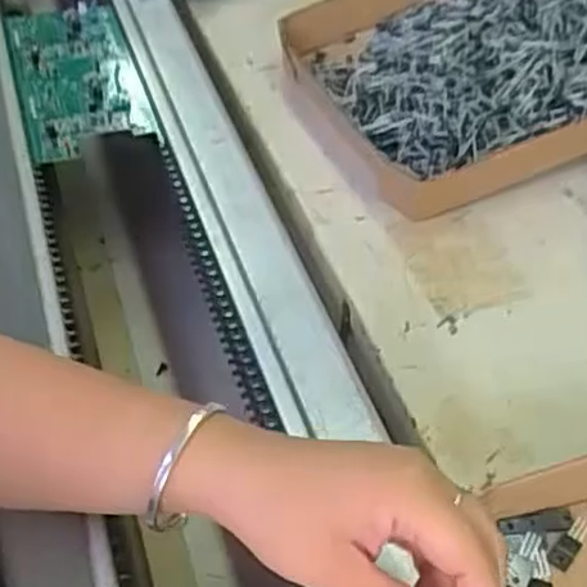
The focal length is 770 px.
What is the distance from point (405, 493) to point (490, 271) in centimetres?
26.1

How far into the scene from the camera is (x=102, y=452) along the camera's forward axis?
31.4cm

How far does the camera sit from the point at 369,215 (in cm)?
54.5

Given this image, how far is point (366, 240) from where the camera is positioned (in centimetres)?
53.1

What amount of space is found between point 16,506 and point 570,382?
0.298 metres

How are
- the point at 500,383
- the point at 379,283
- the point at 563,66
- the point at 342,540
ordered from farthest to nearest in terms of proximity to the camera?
1. the point at 563,66
2. the point at 379,283
3. the point at 500,383
4. the point at 342,540

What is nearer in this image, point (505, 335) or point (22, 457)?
point (22, 457)

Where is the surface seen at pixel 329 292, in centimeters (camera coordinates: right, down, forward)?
(2.1, 0.2, 50.5)

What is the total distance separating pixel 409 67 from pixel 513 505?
0.367 m

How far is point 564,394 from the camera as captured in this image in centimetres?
43.3

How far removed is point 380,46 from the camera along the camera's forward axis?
0.659 meters

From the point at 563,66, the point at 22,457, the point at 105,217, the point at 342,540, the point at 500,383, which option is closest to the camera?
the point at 342,540

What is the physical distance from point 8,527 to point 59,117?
389mm

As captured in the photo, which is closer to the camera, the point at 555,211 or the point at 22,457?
the point at 22,457

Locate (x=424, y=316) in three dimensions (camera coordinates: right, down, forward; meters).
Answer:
(0.076, 0.017, 0.479)

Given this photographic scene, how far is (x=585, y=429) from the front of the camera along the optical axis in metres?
0.420

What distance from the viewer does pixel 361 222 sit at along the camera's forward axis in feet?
1.772

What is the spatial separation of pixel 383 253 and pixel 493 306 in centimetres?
8.0

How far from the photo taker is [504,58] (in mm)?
613

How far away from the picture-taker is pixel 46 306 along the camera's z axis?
456mm

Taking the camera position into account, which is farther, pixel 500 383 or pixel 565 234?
pixel 565 234

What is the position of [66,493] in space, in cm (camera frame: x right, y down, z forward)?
(-9.9, 8.7, 32.1)

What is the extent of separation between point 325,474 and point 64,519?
0.136 m
